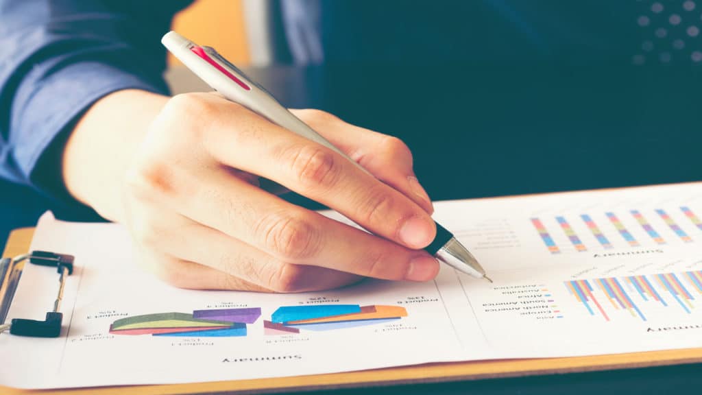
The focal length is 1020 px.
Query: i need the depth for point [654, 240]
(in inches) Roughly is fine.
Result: ~15 inches
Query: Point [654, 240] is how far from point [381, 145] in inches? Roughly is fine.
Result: ~4 inches
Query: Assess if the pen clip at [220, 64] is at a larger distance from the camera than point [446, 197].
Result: no
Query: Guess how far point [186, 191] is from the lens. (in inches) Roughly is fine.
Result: ~13 inches
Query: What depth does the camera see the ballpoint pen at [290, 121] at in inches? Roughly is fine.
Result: ~14 inches
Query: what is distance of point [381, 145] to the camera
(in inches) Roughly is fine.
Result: ~14 inches
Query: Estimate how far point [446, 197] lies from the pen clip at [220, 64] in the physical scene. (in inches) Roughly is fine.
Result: ~5 inches
